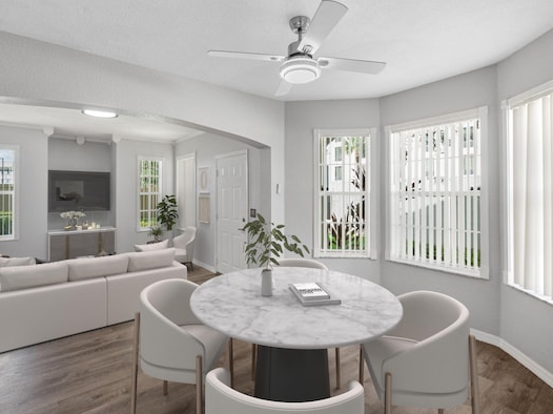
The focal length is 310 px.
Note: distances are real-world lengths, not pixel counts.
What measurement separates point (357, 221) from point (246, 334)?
2909mm

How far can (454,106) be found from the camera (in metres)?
3.24

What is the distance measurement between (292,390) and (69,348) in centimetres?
230

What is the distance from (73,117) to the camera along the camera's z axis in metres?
4.90

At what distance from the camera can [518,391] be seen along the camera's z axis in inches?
93.8

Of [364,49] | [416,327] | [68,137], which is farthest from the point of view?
[68,137]

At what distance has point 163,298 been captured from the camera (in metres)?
2.06

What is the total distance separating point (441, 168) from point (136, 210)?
6.11 m

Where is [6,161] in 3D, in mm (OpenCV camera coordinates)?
(-4924, -840, 5350)

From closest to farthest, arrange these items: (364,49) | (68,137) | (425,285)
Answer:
(364,49)
(425,285)
(68,137)

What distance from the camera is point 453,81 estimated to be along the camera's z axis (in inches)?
127

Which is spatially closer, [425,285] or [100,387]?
[100,387]

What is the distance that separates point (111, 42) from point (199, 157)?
12.2 feet

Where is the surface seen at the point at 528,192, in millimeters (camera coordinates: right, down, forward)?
(2128, -129, 2709)

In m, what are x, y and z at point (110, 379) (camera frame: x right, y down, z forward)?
(-1.28, 1.33, 2.38)

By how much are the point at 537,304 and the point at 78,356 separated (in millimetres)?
3877

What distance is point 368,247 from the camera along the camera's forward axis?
3.99 meters

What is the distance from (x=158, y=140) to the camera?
695 centimetres

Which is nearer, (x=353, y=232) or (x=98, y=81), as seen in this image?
(x=98, y=81)

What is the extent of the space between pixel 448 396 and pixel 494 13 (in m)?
2.38

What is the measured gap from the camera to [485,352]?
9.70 ft

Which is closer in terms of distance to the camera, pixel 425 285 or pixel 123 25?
pixel 123 25

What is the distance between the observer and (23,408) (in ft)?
6.68
